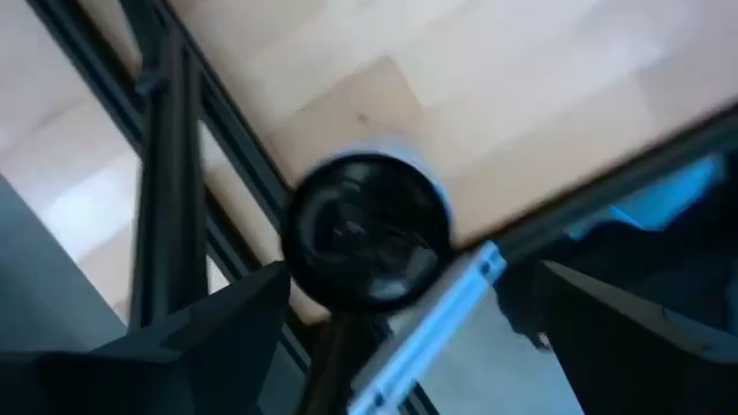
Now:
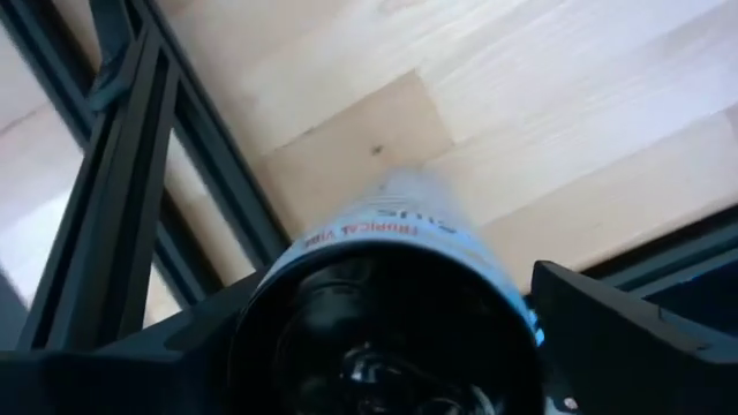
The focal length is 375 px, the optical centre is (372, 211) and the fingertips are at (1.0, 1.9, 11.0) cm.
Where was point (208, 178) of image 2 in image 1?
[227, 148]
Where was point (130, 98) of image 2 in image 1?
[171, 85]
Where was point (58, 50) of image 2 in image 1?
[94, 48]
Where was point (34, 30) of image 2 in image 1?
[74, 33]
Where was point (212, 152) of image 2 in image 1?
[230, 128]
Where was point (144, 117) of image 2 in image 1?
[184, 101]
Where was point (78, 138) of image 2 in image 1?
[118, 122]
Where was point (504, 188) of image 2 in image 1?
[464, 143]
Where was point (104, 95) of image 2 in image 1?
[150, 85]
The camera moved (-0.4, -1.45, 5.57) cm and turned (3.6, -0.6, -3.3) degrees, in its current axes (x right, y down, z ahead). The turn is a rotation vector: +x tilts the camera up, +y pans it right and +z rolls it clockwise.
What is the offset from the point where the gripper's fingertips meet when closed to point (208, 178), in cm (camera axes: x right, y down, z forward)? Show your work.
In image 1: (227, 148)
Lens distortion: small
Without the rotation = (227, 148) rotated by (-3.6, 0.6, 3.3) degrees = (236, 164)
Parallax in x = 236 - 208 = 28 px
Pixels from centre = 236 - 372 = -136 px
Depth = (focal length · move right - pixels from centre · move ahead) / parallax = (375 · (-0.4) - (-136) · 5.57) / 28 = (-150 - (-757.52)) / 28 = 607.52 / 28 = 21.7 cm
Right of the camera = (x - centre x) · depth / focal length = (208 - 372) · 21.7 / 375 = -9.5 cm
Down from the camera = (y - centre y) · depth / focal length = (178 - 211) · 21.7 / 375 = -1.9 cm
From the fingertips = (right, down, depth) - fingertips = (-9.5, -1.9, 21.7) - (1.0, 1.9, 11.0) = (-10.5, -3.8, 10.7) cm
If I closed now, would that point be between the fingertips? no
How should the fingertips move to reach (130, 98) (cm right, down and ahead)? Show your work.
In image 1: (171, 85)
Lens distortion: small
Without the rotation = (171, 85) rotated by (-3.6, 0.6, 3.3) degrees = (187, 100)
Parallax in x = 187 - 130 = 57 px
Pixels from centre = 187 - 372 = -185 px
Depth = (focal length · move right - pixels from centre · move ahead) / parallax = (375 · (-0.4) - (-185) · 5.57) / 57 = (-150 - (-1030.45)) / 57 = 880.45 / 57 = 15.4 cm
Right of the camera ≈ -10.1 cm
Down from the camera ≈ -4.7 cm
From the fingertips = (right, down, depth) - fingertips = (-10.1, -4.7, 15.4) - (1.0, 1.9, 11.0) = (-11.1, -6.6, 4.4) cm
If I closed now, would that point be between the fingertips? no
